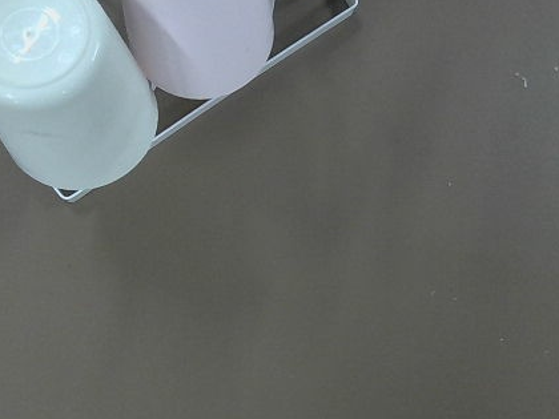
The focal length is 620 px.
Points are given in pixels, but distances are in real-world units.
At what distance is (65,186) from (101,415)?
0.504ft

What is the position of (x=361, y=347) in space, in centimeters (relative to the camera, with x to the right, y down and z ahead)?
(5.2, 8.8, 39.2)

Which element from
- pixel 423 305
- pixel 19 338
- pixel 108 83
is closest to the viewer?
pixel 108 83

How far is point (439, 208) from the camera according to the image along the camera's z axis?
0.409 m

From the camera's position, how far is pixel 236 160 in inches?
15.49

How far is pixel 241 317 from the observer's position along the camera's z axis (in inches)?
15.10

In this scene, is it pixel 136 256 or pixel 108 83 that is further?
pixel 136 256

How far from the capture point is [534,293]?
41.2 centimetres

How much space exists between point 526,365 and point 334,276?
0.459 ft

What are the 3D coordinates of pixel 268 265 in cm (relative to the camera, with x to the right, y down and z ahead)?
(-0.7, 3.5, 38.9)

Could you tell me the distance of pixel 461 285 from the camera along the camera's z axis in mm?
406

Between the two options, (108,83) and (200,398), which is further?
(200,398)

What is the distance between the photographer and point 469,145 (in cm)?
41.6

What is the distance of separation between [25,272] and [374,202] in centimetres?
22.1

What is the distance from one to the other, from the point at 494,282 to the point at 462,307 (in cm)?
2.8

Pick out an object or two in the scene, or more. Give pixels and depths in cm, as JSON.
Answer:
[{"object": "cup rack", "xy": [186, 119], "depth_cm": 39.1}]

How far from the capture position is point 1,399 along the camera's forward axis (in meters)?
0.359

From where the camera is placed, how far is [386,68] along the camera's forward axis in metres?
0.414
